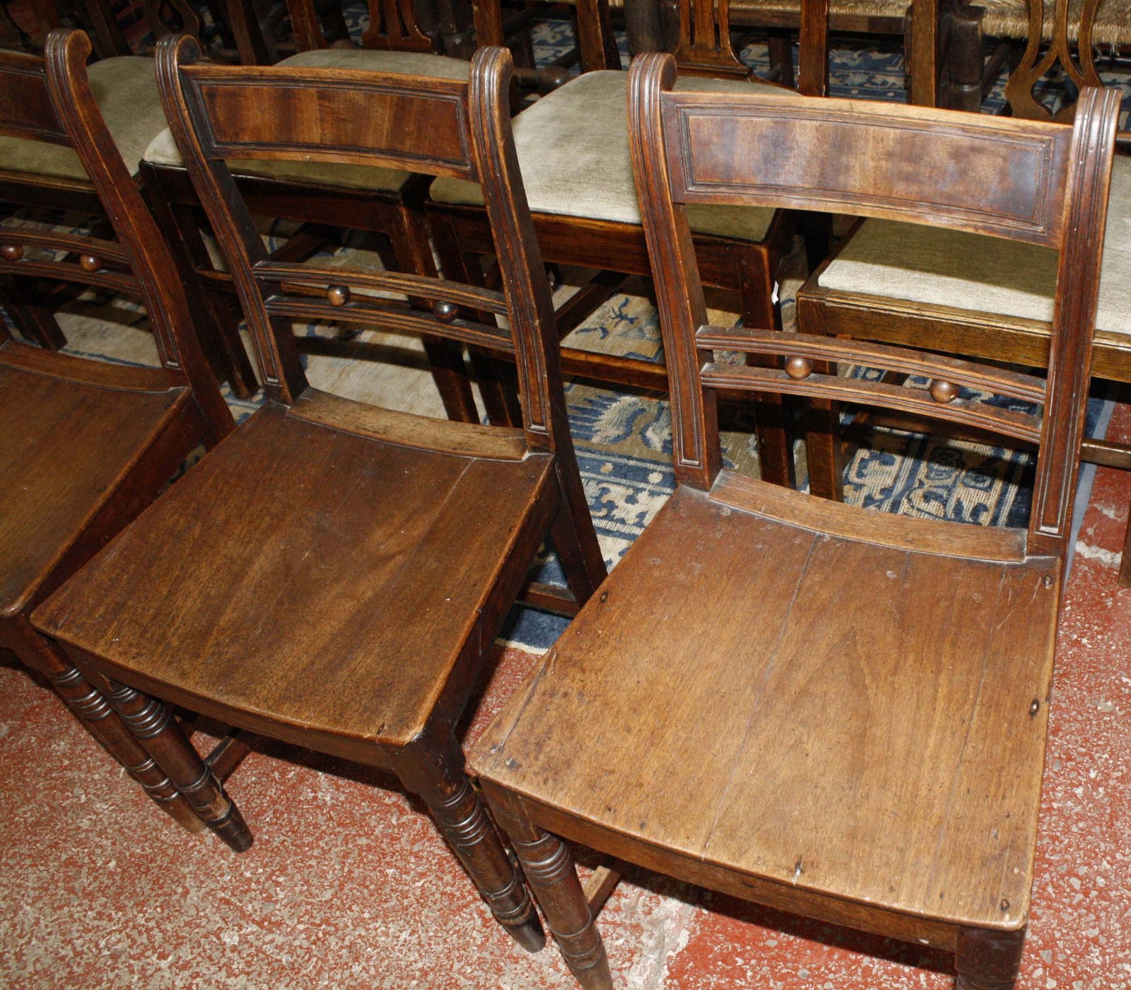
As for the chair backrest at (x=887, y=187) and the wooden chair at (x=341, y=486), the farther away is the wooden chair.
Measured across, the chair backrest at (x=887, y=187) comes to 0.4 m.
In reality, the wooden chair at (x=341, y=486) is 0.4 m wide.
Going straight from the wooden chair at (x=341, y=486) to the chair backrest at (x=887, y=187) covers 0.7 m.
